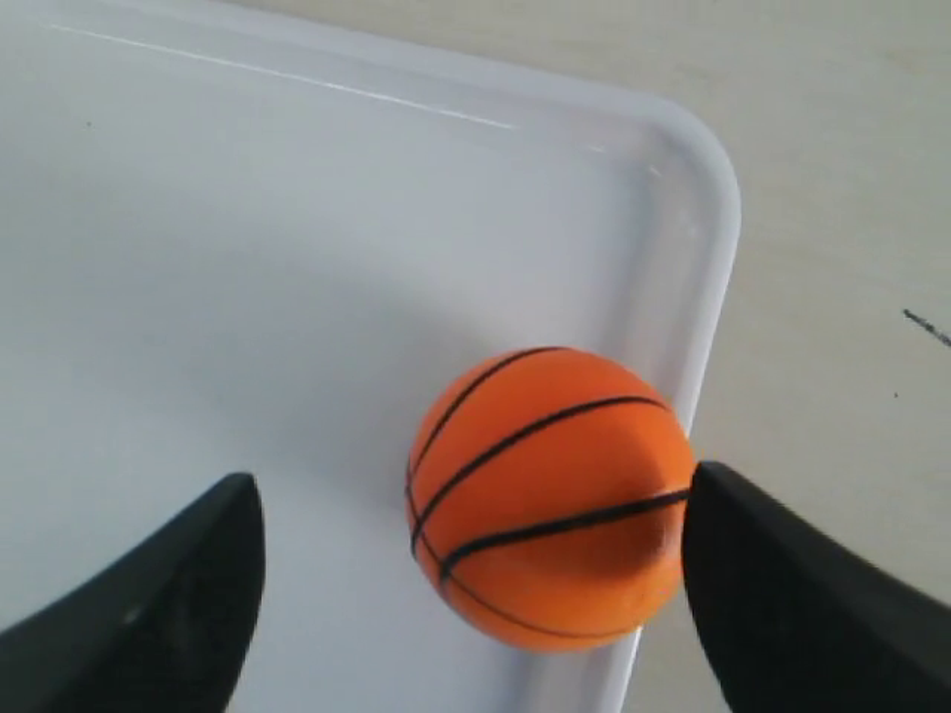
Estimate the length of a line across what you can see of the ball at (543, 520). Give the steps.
Actual size ~ 5.5 cm
Opposite edges: (528, 649), (565, 348)
Size in the image = sqrt((565 - 528)**2 + (649 - 348)**2) = 303 px
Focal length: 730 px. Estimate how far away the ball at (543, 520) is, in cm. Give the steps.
Depth = focal length * actual size / size in the image = 730 * 5.5 / 303 = 13.3 cm
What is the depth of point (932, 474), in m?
0.169
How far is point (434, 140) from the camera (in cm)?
19.5
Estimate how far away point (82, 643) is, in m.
0.071
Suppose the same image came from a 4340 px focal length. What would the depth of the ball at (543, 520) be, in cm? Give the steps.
Depth = focal length * actual size / size in the image = 4340 * 5.5 / 303 = 78.8 cm
